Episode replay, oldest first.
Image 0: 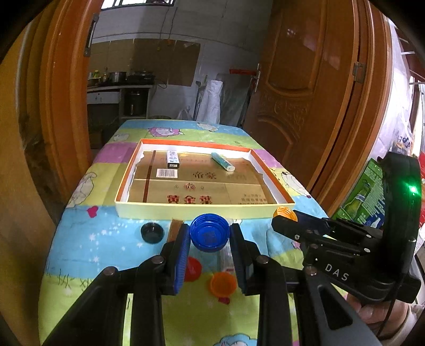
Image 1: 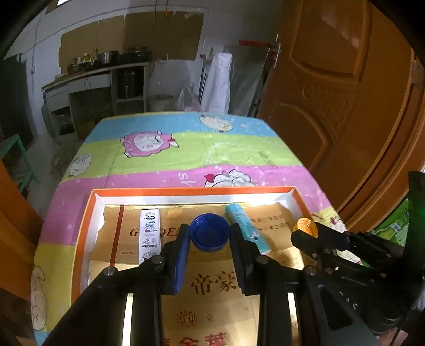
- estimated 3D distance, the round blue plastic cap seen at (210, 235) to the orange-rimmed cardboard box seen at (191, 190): 93 mm.
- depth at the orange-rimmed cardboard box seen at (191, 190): 207 mm.
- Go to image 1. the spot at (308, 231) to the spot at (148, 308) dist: 173 mm.
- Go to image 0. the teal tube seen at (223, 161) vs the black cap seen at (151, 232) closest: The black cap.
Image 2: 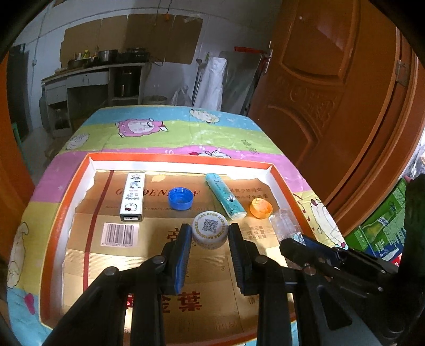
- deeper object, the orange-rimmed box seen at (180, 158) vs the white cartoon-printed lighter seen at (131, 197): The orange-rimmed box.
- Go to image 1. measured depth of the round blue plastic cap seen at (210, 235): 124 mm.
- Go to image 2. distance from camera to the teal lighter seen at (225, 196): 211 mm.
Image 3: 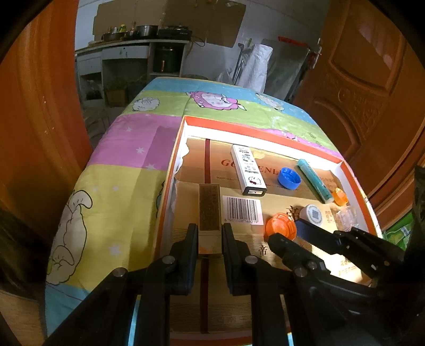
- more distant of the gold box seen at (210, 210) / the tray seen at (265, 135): The tray.
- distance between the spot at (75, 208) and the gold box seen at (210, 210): 133 mm.
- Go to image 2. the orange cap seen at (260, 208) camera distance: 210 mm.
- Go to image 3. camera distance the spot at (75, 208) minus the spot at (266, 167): -90 mm.
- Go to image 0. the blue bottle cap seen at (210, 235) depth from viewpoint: 118 mm.
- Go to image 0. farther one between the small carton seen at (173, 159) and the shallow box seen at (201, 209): The small carton.
